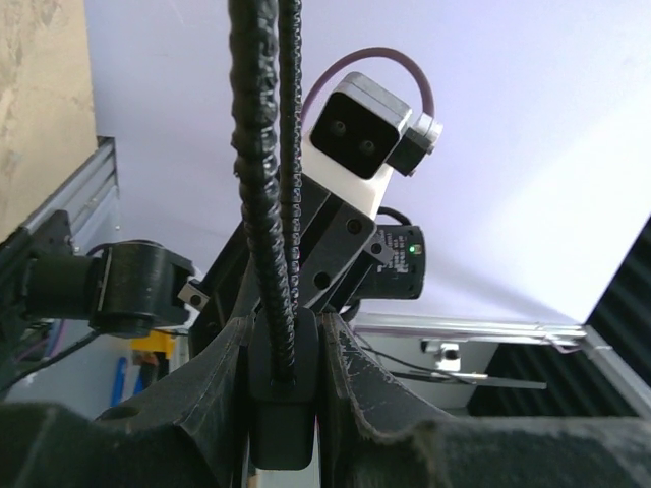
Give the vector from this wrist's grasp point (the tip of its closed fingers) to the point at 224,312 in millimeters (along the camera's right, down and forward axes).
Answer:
(-39, 8, 72)

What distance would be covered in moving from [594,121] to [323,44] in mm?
434

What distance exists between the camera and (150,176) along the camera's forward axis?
2.201 ft

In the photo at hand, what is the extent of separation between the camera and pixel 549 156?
2.331 ft

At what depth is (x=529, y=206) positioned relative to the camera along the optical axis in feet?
2.485

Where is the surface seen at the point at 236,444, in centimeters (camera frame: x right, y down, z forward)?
(-2.1, 4.8, 10.2)

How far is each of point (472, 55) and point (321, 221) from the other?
1.697 feet

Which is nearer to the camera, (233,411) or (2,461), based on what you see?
(2,461)

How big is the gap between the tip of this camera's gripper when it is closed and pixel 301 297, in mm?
51

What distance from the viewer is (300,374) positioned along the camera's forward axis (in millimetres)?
110

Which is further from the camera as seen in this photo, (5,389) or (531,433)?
(5,389)

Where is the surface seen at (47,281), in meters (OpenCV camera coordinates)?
(-0.254, 0.034, 0.387)

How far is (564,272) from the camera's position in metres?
0.840

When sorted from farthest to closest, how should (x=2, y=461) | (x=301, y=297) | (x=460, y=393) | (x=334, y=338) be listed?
(x=460, y=393), (x=301, y=297), (x=334, y=338), (x=2, y=461)

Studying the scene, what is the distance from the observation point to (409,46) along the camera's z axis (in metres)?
0.607

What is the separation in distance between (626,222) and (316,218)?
785 millimetres

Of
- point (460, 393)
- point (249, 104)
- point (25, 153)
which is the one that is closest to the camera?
point (249, 104)

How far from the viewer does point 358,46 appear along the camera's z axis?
23.63 inches

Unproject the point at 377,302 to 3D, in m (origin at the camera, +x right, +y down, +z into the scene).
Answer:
(0.101, 0.113, 0.850)

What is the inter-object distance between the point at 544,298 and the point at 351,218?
30.89 inches

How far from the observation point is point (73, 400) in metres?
0.560

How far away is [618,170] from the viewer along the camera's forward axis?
73.2 centimetres

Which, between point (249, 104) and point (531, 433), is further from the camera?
point (249, 104)

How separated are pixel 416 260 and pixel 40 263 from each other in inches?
13.36

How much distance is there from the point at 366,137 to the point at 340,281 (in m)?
0.075

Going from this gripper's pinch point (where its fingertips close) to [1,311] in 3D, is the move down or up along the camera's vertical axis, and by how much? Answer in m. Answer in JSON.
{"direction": "down", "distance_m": 0.031}

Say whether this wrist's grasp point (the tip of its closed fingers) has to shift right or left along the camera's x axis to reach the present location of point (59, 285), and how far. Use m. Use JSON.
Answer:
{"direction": "left", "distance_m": 0.230}
